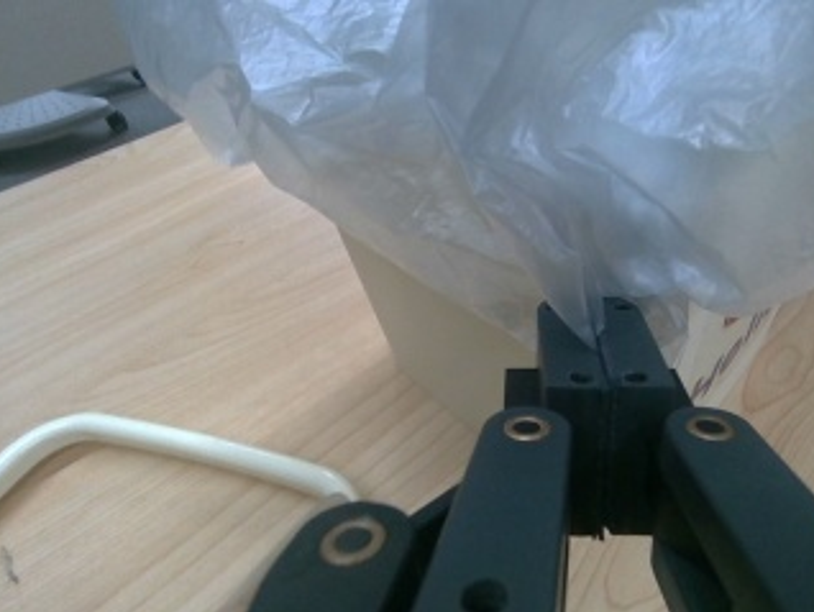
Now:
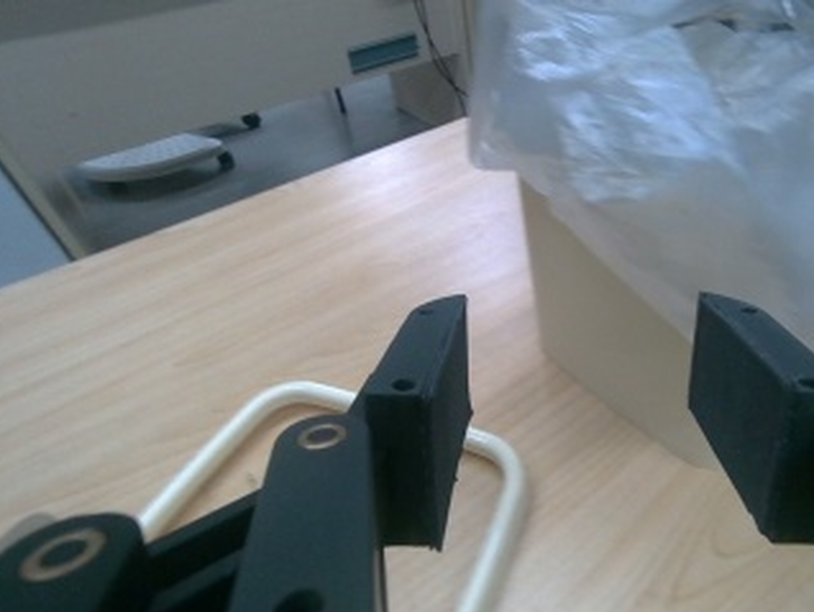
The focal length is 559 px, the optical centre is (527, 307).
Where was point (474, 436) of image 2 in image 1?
[301, 472]
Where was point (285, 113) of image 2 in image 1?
hidden
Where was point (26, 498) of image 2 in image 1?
out of view
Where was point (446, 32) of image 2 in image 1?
out of view
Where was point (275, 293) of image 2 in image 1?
[81, 290]
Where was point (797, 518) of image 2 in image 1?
on the gripper
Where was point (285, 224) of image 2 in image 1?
[107, 199]
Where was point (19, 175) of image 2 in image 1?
out of view
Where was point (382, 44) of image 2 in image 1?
out of view
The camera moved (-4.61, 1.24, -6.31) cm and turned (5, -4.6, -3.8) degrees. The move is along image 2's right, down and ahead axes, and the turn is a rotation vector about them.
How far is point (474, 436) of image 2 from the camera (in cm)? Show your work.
Match in image 1: (301, 472)
Lens distortion: small
With the camera's turn undone = (301, 472) rotated by (-5, 4.6, 3.8) degrees = (334, 507)
Shift in x = 334 − 474 = -140 px
Pixels from centre = 334 − 527 = -193 px
Depth = (focal length × move right − pixels from centre × move ahead) / shift = (559 × (-4.61) − (-193) × (-6.31)) / (-140) = (-2576.99 − 1217.83) / (-140) = -3794.82 / (-140) = 27.1 cm
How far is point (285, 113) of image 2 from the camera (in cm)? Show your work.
Match in image 1: hidden, so can't triangulate
Estimated depth ≈ 216.6 cm
